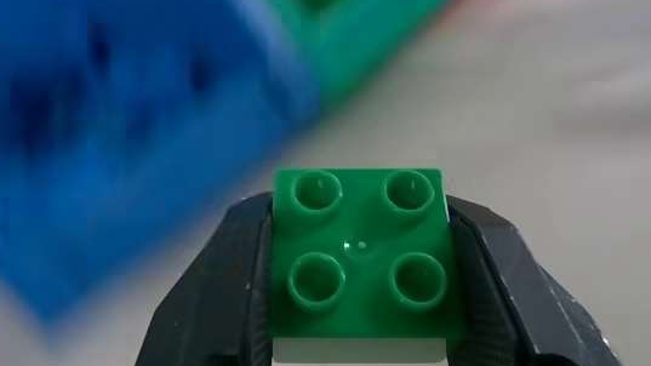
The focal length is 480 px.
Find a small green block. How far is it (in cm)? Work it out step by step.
Location: (358, 267)
Endpoints: (367, 169), (367, 362)
Span in the image = 362 - 169 = 193 px
Actual span ≈ 3.4 cm
Depth = focal length · actual span / span in the image = 480 · 3.4 / 193 = 8.5 cm
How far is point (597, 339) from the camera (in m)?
0.058
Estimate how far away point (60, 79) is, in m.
0.241
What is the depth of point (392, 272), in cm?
7.5
